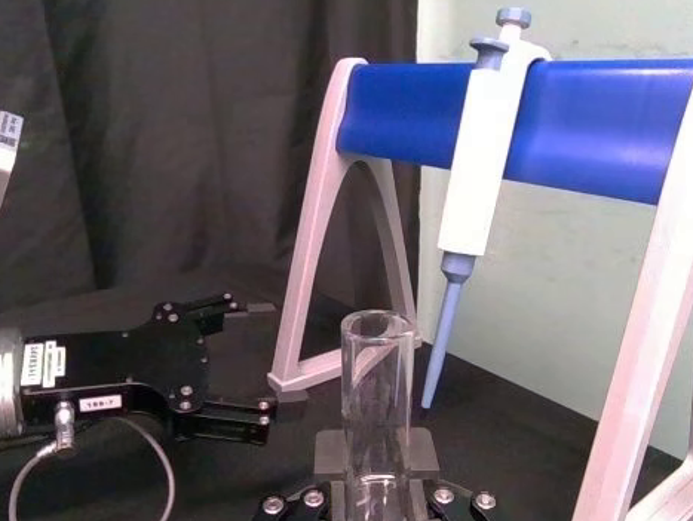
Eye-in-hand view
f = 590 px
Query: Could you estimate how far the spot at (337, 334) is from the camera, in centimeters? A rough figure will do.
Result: 63 cm
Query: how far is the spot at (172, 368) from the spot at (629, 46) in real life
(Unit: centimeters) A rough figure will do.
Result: 62 cm
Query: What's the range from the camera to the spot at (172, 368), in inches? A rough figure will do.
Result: 13 in
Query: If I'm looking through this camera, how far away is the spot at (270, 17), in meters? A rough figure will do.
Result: 0.76 m
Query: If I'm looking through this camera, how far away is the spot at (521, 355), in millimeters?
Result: 907 mm
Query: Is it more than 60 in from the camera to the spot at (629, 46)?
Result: no
